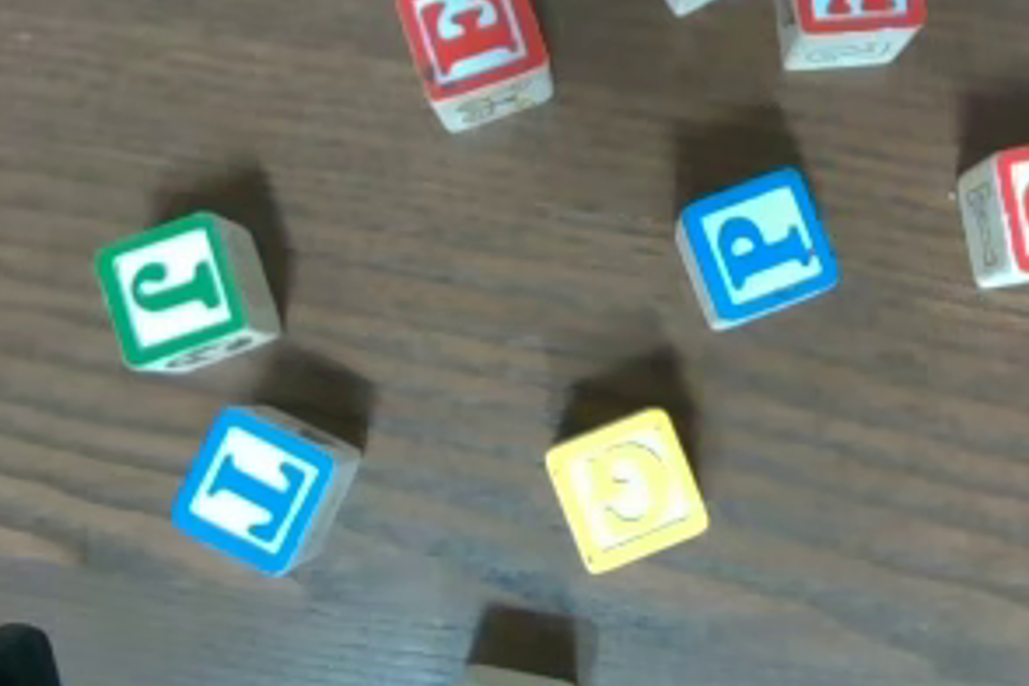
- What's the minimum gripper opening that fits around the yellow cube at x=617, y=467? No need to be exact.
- My estimate is 30 millimetres.
